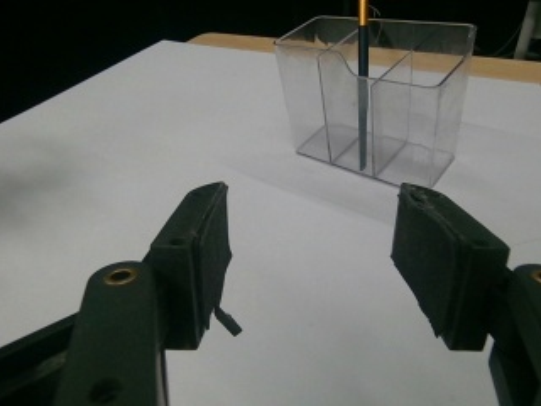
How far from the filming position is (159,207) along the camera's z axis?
32.3 centimetres

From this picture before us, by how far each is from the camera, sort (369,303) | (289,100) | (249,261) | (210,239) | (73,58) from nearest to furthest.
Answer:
(210,239), (369,303), (249,261), (289,100), (73,58)

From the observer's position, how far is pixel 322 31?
29.9 cm

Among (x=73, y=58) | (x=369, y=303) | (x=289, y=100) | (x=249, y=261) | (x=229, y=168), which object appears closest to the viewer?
(x=369, y=303)

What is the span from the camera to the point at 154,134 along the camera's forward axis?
0.424m

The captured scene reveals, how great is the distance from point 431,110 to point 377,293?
0.381 feet

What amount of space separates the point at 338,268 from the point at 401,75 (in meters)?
0.146

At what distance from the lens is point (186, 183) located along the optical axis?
1.116ft

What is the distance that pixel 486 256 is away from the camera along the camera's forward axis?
0.070 metres

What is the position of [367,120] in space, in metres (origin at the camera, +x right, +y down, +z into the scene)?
(0.069, -0.058, 0.257)

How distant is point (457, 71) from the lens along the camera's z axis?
0.222 m

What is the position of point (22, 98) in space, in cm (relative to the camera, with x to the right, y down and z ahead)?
(-57.3, -24.1, 86.6)

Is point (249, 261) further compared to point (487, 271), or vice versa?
point (249, 261)

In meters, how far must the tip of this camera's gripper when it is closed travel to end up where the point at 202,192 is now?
0.035

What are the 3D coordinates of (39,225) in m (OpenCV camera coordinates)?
(-0.208, 0.021, 0.337)

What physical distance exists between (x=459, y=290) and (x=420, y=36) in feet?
0.778

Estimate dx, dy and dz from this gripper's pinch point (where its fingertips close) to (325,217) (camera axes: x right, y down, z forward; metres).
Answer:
(0.029, 0.004, 0.163)

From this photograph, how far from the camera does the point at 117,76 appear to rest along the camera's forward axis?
58.0 centimetres

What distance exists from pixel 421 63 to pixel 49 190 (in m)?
0.364

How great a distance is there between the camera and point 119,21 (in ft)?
3.380

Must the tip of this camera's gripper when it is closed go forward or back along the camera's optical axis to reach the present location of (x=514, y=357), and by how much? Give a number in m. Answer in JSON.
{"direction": "back", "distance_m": 0.048}

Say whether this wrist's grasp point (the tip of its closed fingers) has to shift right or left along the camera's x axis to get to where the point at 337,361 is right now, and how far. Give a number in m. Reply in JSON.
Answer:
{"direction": "right", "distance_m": 0.023}

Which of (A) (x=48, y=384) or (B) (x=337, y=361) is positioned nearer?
(A) (x=48, y=384)

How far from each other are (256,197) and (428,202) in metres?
0.224

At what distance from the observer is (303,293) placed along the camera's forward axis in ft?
0.758

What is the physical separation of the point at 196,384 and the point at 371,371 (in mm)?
94

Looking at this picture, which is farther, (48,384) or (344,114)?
(344,114)
